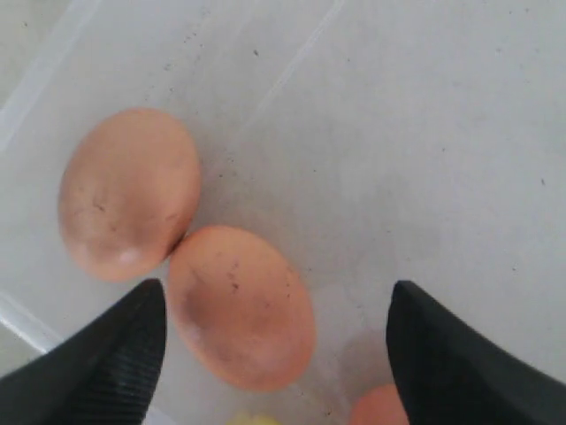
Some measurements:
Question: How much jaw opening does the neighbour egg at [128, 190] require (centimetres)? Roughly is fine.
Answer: 4

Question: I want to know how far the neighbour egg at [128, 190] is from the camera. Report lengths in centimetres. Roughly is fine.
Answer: 13

